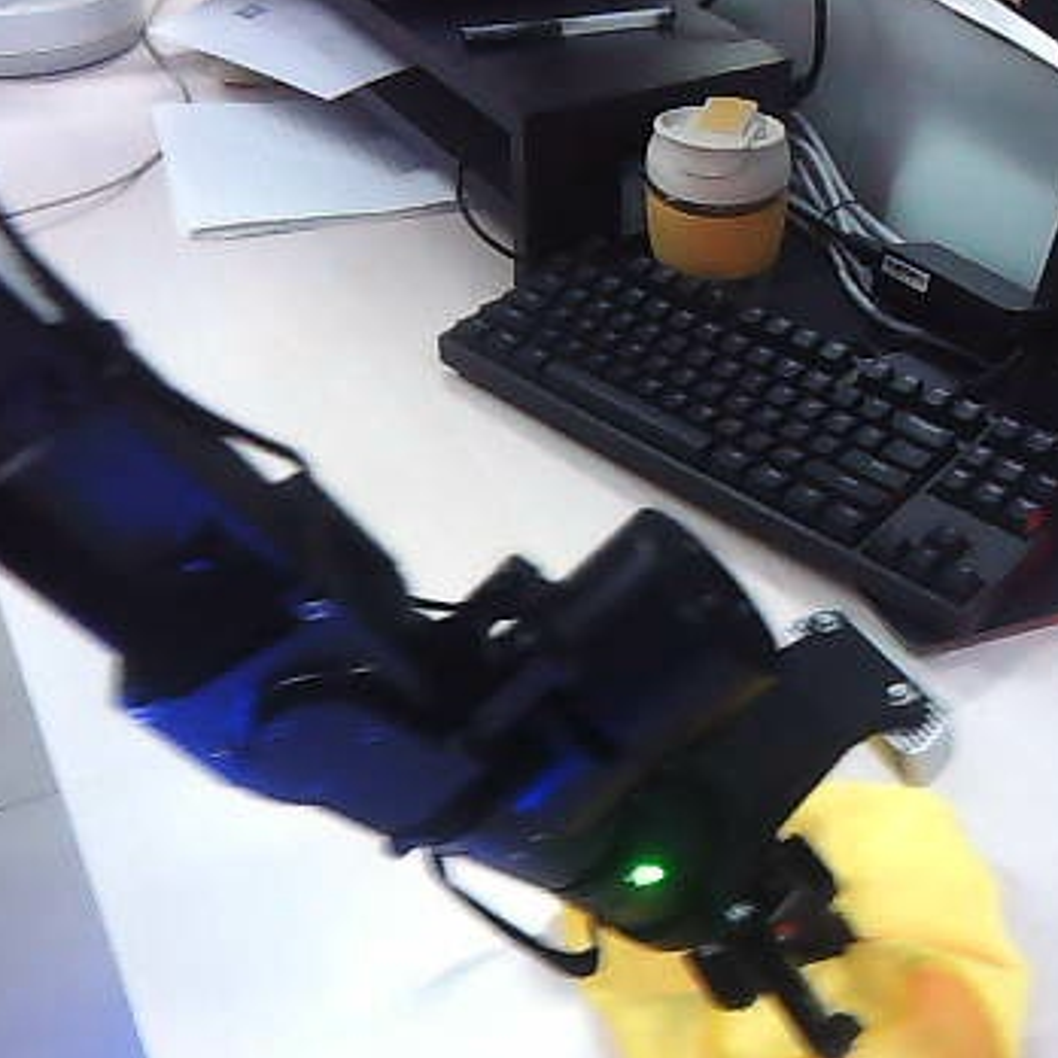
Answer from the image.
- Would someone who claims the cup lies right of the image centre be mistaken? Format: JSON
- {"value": "no"}
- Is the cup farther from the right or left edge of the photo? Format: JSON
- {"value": "left"}
